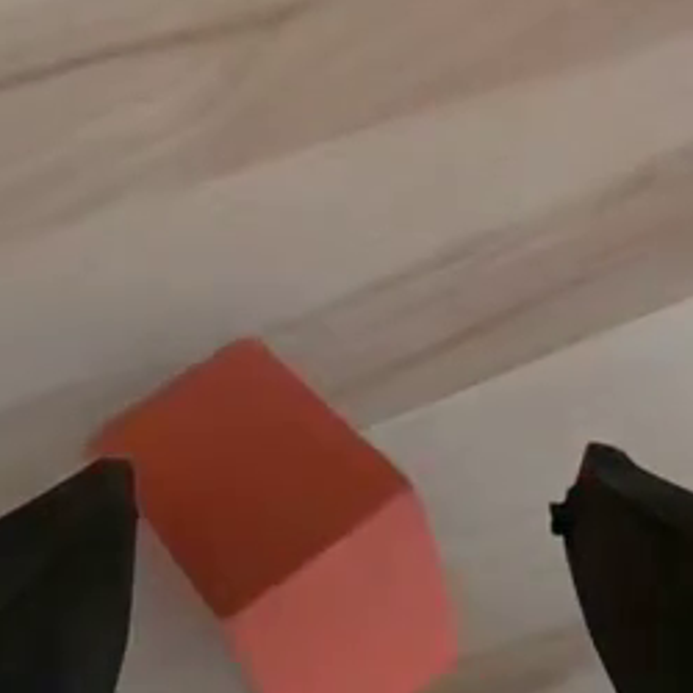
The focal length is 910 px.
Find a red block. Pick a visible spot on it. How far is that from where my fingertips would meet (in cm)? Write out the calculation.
Where the fingertips would meet: at (352, 489), depth ≈ 10.9 cm
Red block: at (278, 508), depth ≈ 11.2 cm
Forward = object depth − fingertip depth = 11.2 − 10.9 = 0.3 cm
Right of the fingertips ≈ -0.9 cm
Down from the fingertips ≈ 0.3 cm
Total distance = √(forward² + right² + down²) = √(0.3² + (-0.9)² + 0.3²) = 1.0 cm
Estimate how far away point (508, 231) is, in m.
0.153
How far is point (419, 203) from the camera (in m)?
0.151
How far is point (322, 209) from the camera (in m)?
0.148
